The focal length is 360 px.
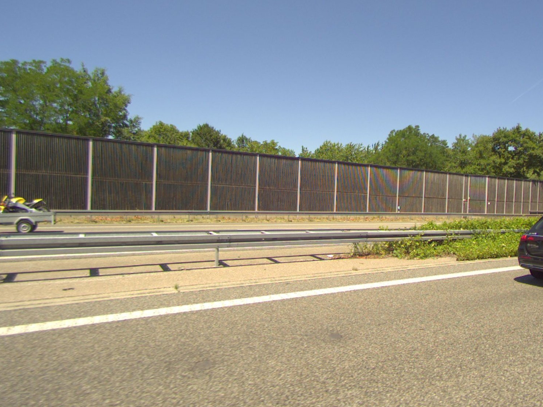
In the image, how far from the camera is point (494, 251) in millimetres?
5114

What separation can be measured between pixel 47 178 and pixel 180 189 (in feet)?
26.7

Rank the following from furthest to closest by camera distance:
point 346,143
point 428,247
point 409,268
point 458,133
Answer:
point 346,143
point 458,133
point 428,247
point 409,268

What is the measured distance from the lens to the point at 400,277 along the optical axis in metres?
7.07

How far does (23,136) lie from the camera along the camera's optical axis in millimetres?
23726

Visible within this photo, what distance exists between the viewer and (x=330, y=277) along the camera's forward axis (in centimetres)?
719

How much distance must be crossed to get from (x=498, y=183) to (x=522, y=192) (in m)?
5.92

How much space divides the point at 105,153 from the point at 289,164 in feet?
46.5

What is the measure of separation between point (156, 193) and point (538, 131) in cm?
5233

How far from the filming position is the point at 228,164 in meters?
29.4

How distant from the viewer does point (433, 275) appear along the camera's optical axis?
7386mm

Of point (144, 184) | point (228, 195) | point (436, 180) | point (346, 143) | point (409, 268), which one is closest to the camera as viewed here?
point (409, 268)

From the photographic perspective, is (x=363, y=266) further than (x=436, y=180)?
No

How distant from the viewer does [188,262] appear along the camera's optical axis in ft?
27.7

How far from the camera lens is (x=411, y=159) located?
4794 cm

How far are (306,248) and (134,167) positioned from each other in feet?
63.1

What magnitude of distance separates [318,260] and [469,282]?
3613 mm

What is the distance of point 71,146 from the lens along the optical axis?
24.8m

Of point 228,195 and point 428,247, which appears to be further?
point 228,195

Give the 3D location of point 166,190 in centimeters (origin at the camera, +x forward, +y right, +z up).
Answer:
(2742, -768, 92)

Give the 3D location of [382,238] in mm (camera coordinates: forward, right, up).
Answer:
(10384, 3285, -1004)

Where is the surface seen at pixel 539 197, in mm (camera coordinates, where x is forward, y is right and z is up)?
(48285, 38394, 801)

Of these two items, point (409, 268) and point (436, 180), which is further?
point (436, 180)
